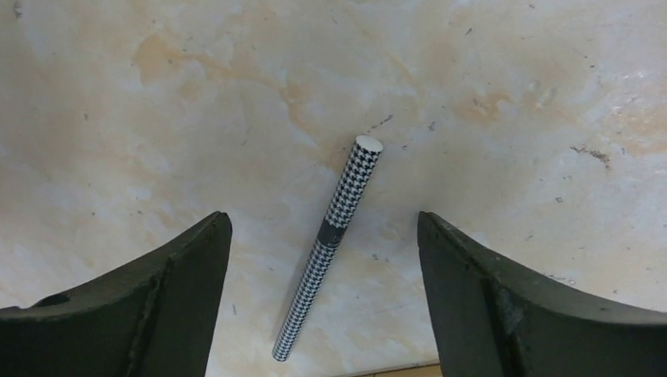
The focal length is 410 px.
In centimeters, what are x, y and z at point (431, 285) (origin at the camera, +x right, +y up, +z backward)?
(3.2, -3.1, -13.6)

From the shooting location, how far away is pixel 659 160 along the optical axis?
121mm

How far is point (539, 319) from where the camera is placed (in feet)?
0.227

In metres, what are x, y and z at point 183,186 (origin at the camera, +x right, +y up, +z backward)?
(-0.064, 0.001, -0.173)

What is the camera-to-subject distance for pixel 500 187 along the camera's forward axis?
0.138 m

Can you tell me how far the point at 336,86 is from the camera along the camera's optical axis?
0.133 metres

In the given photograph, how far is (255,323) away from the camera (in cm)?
21.0

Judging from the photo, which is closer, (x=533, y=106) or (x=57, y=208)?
(x=533, y=106)

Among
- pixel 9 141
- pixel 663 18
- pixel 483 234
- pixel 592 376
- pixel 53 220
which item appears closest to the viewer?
pixel 592 376

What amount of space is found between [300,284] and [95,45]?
0.125m

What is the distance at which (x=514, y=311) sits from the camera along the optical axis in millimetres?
78

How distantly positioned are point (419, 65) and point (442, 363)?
0.090 meters

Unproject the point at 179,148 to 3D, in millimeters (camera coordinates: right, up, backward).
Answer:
(-62, 16, -163)

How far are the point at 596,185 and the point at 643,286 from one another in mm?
45

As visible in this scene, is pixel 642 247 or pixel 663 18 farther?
pixel 642 247

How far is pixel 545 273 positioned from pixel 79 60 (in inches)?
7.58

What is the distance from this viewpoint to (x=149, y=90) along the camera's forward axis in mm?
152

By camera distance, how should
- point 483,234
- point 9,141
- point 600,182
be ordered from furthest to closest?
point 9,141 → point 483,234 → point 600,182

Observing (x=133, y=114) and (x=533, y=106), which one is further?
(x=133, y=114)

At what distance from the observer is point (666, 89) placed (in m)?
0.111

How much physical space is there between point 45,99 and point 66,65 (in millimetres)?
23

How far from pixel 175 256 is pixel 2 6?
0.130 m

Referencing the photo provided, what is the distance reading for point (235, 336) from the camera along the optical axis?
220 mm
